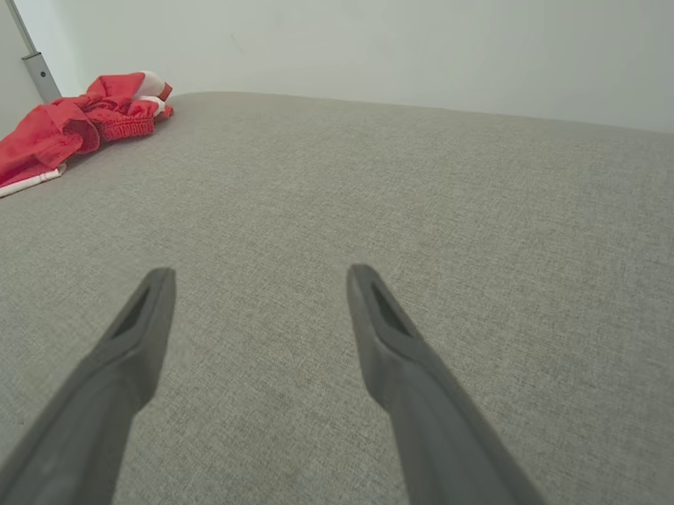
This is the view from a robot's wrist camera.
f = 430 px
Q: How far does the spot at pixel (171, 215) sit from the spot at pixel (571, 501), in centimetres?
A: Around 26.1 centimetres.
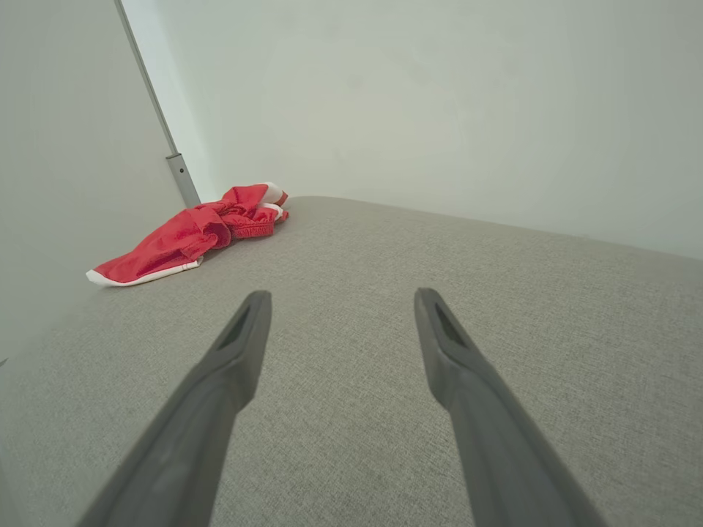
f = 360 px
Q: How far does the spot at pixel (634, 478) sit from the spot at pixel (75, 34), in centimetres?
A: Around 119.9 centimetres.
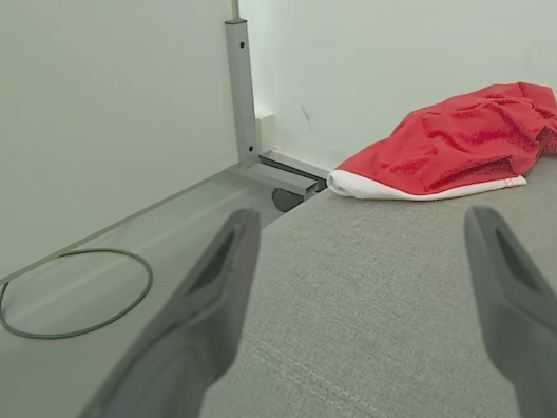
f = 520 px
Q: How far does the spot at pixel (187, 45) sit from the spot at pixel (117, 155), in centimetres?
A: Around 23.7 centimetres.
